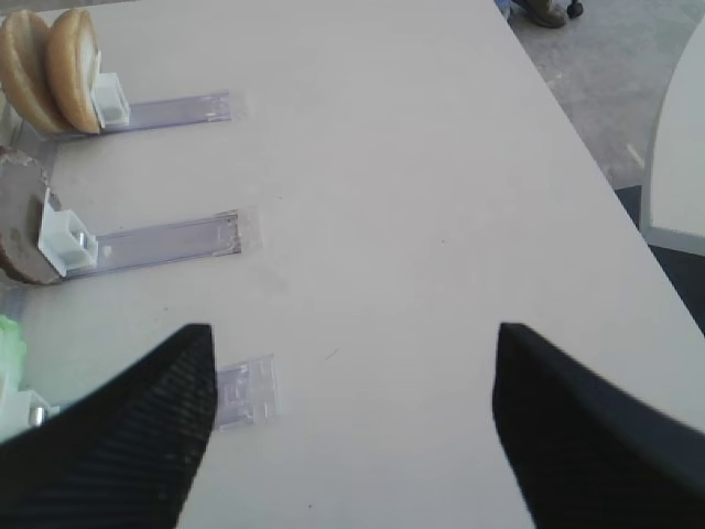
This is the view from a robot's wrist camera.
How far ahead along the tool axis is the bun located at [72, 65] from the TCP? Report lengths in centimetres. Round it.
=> 33 centimetres
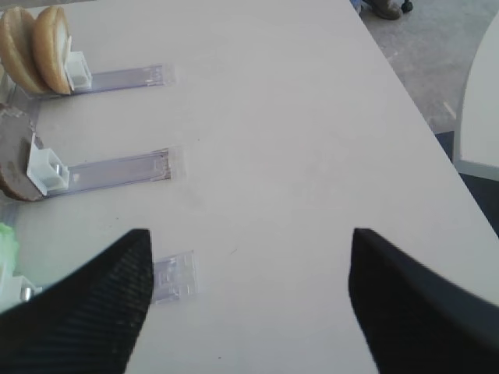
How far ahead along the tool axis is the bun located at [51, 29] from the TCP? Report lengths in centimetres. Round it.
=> 33 centimetres
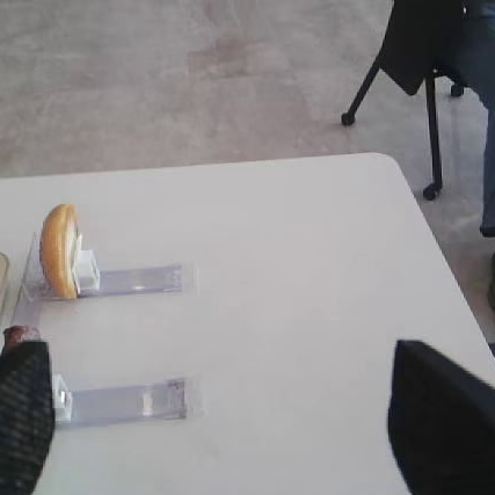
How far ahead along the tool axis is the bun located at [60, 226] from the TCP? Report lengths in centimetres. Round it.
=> 41 centimetres
